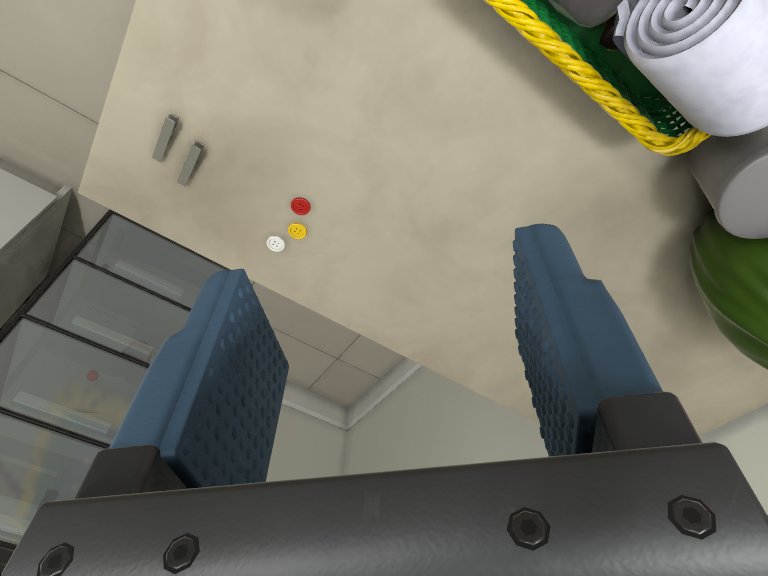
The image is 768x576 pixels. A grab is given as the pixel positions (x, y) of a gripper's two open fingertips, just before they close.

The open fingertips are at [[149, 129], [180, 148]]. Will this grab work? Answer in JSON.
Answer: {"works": true}

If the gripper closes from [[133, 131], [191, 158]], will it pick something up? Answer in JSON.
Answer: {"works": false, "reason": "blocked"}

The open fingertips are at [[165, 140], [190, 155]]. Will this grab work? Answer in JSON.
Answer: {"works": false, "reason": "finger_hits_object"}

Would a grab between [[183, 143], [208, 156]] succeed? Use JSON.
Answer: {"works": true}

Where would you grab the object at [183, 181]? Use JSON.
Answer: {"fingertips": [[175, 156], [204, 173]]}

